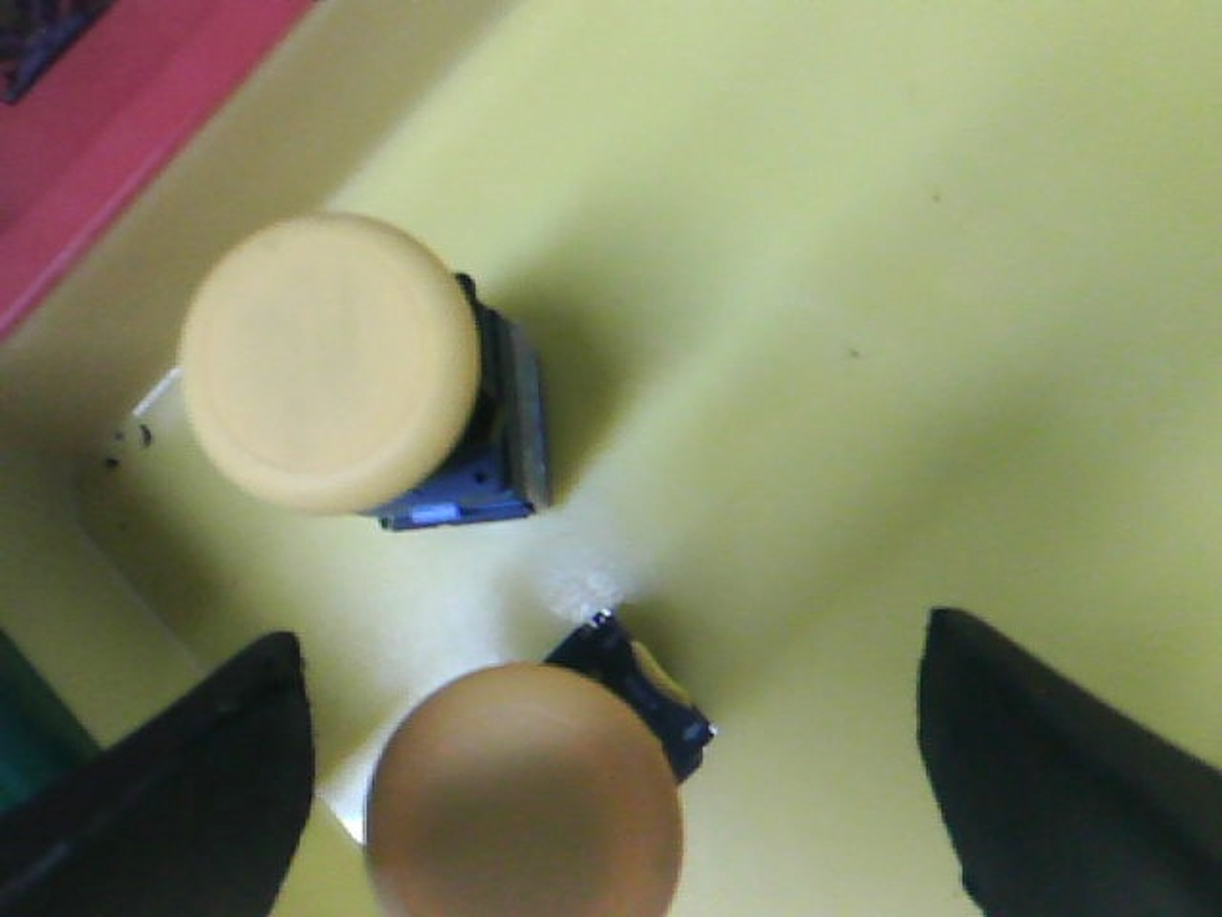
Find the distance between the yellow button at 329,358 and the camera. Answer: 11.4 centimetres
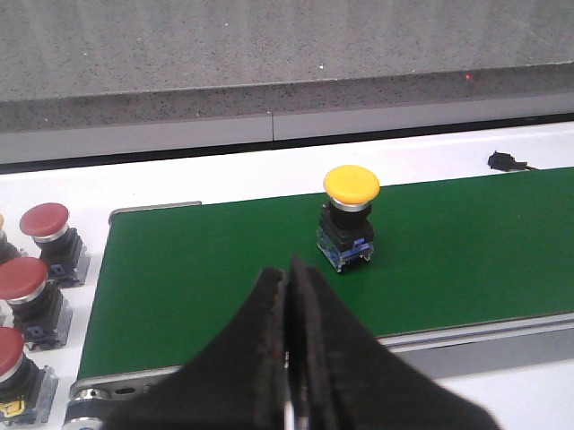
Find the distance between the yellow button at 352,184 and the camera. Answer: 30.5 centimetres
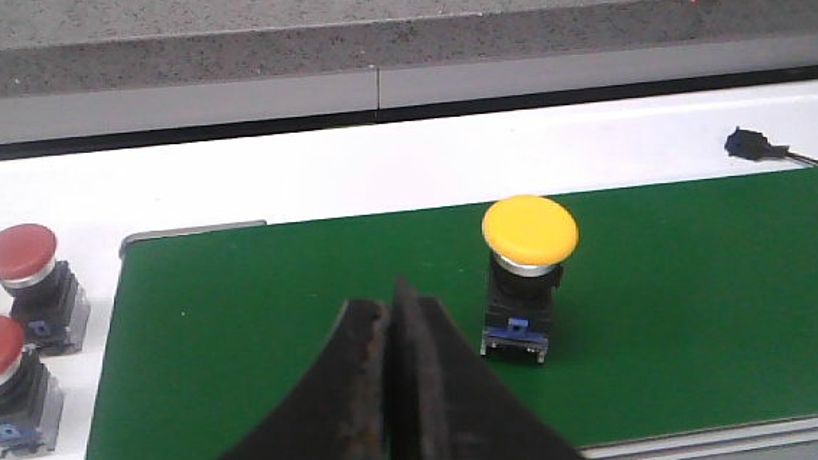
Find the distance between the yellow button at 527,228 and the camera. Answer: 30.0 centimetres
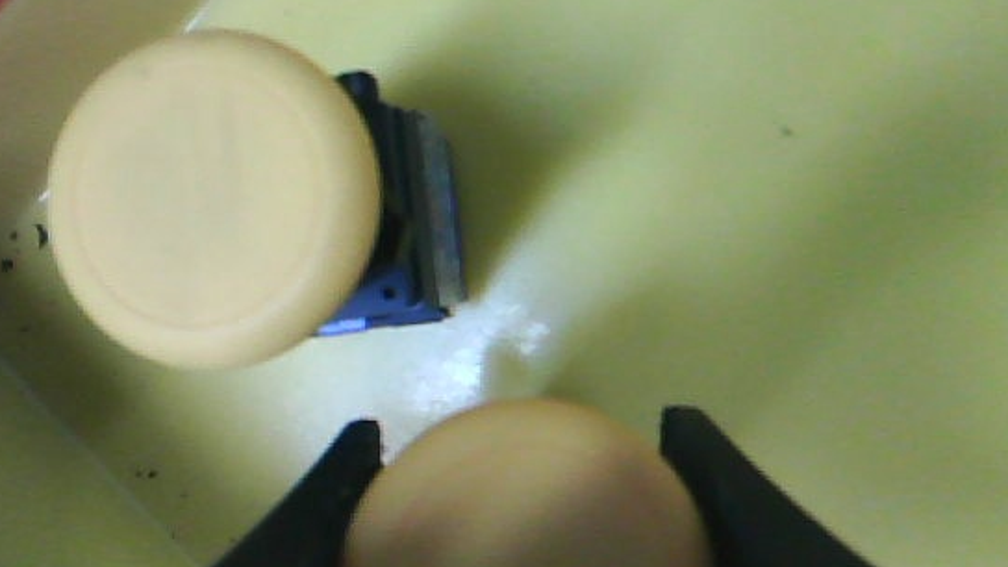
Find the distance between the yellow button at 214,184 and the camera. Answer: 9.9 centimetres
